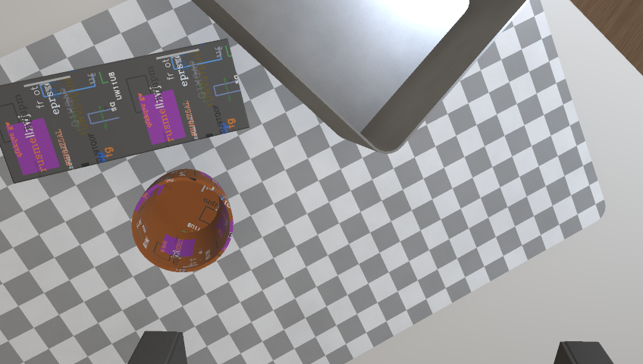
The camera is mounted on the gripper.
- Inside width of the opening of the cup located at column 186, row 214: 55 millimetres
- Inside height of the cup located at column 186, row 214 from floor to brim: 63 millimetres
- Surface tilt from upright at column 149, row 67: 90°
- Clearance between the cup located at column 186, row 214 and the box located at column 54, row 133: 19 millimetres
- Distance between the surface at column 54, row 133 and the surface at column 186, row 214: 114 millimetres
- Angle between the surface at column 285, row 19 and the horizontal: 0°
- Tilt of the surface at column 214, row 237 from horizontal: 85°
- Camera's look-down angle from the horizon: 74°
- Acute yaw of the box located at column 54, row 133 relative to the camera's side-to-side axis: 12°
